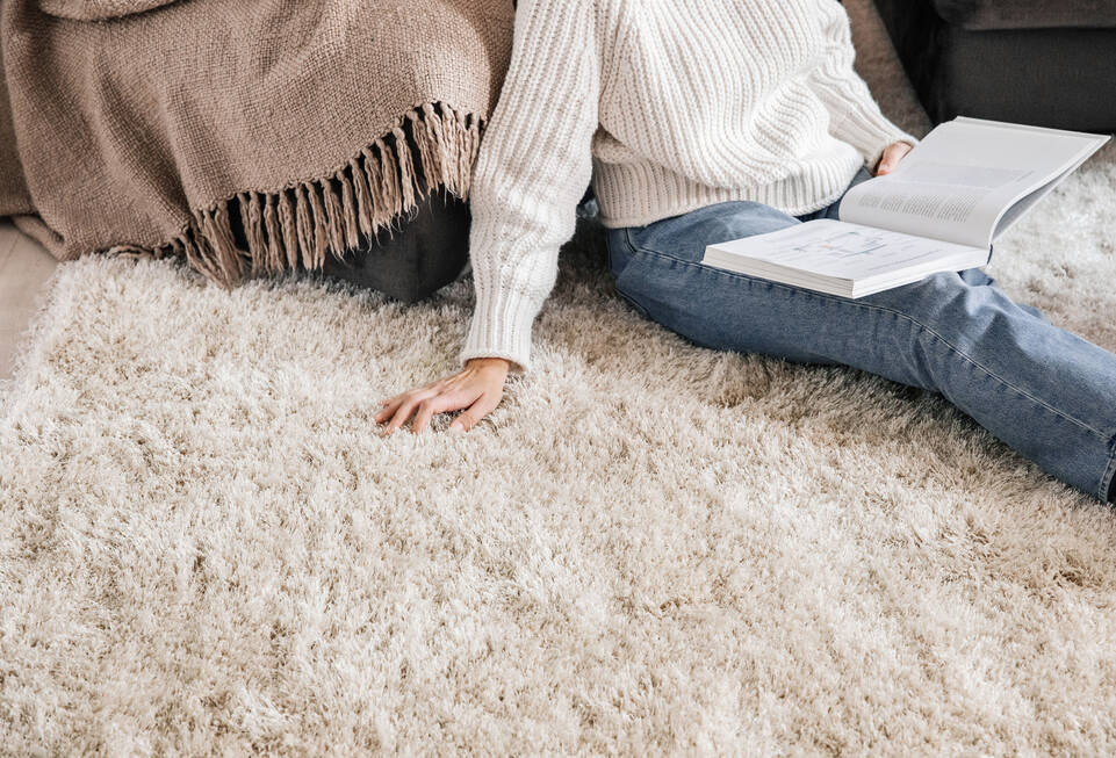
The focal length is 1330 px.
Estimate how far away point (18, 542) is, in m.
1.179
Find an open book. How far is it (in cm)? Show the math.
Location: (918, 211)
Edges: (708, 264), (1106, 135)
Size in the image = sqrt((1106 - 708)^2 + (264 - 135)^2) = 418 px
Actual size ≈ 41.0 cm
Distance = focal length * actual size / size in the image = 1330 * 41.0 / 418 = 130.5 cm
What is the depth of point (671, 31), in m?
1.364
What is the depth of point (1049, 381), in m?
1.198
